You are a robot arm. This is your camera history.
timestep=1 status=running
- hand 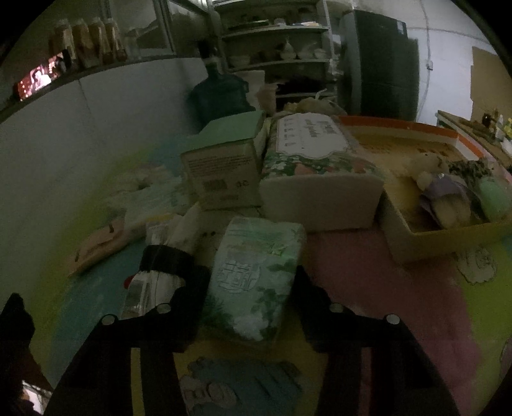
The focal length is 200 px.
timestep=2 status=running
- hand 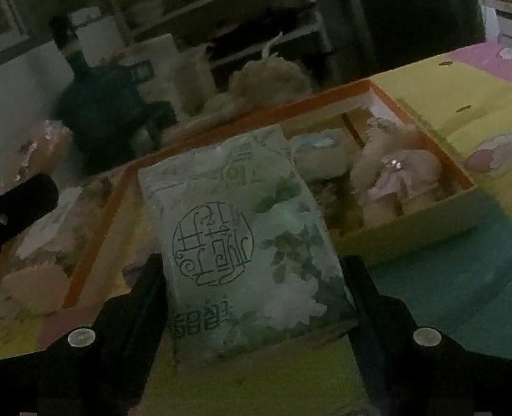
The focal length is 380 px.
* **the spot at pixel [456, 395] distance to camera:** 6.1 centimeters
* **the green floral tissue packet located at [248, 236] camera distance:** 11.2 centimeters
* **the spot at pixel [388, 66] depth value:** 181.5 centimeters
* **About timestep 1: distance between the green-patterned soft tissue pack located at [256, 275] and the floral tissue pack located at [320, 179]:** 6.7 centimeters
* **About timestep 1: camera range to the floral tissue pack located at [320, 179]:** 11.2 centimeters
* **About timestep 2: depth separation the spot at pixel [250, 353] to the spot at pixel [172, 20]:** 181.5 centimeters
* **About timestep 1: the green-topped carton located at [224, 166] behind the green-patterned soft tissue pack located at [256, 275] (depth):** 5.4 centimeters
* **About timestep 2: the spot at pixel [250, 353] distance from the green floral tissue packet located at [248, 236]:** 3.5 centimeters
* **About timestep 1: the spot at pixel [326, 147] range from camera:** 12.7 centimeters
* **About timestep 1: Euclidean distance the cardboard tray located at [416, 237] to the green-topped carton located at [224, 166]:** 14.9 centimeters
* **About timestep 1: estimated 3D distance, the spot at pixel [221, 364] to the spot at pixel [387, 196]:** 15.5 centimeters
